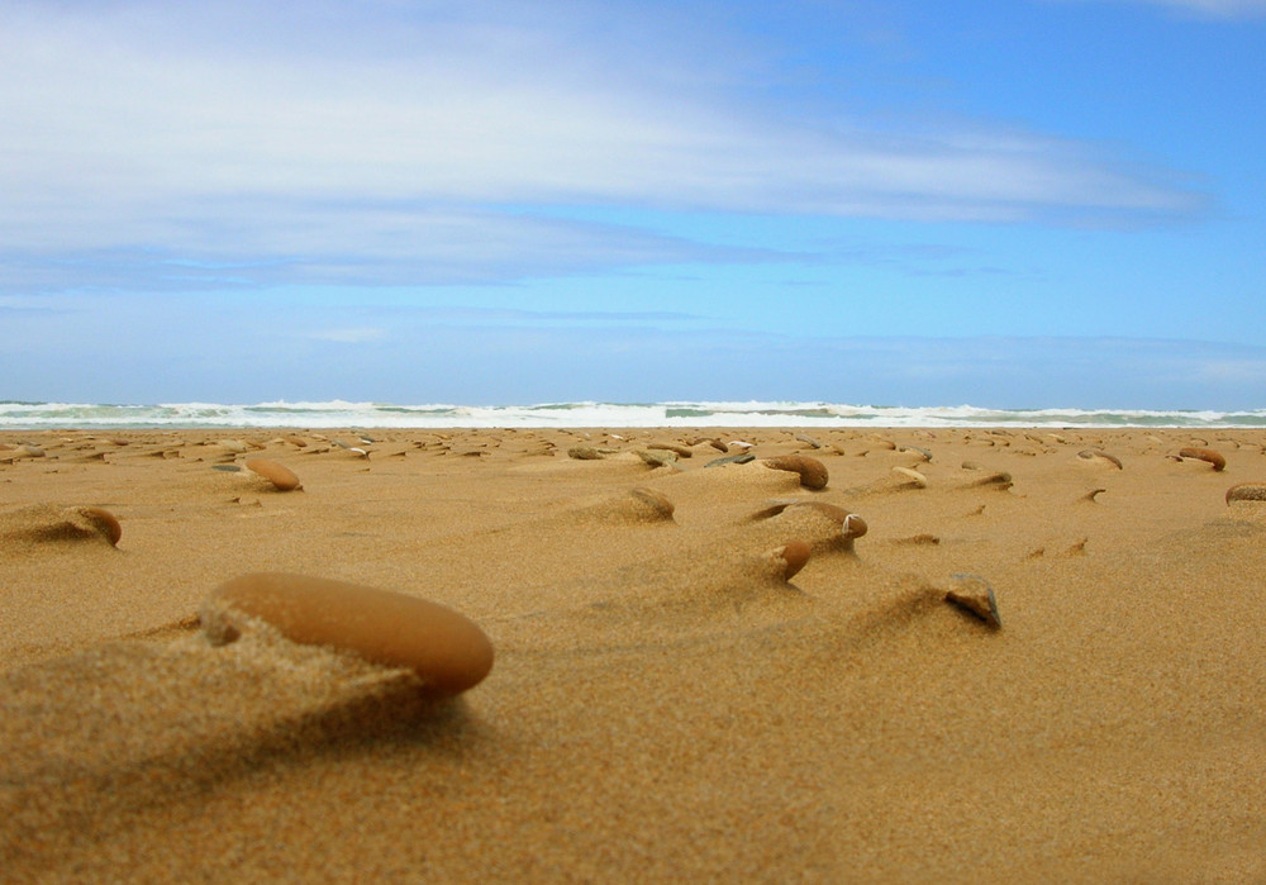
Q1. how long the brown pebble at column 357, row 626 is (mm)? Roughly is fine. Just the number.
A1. 55

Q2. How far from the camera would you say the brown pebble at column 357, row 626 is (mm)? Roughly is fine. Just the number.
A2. 309

